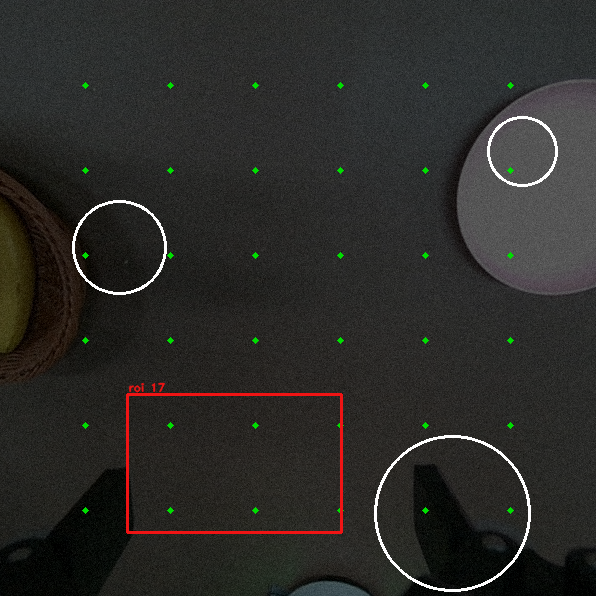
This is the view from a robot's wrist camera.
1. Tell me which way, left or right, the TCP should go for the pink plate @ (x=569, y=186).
right
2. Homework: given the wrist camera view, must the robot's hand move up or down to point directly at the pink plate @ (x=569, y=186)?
up
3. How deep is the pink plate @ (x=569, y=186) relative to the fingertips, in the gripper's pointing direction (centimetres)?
30.9cm
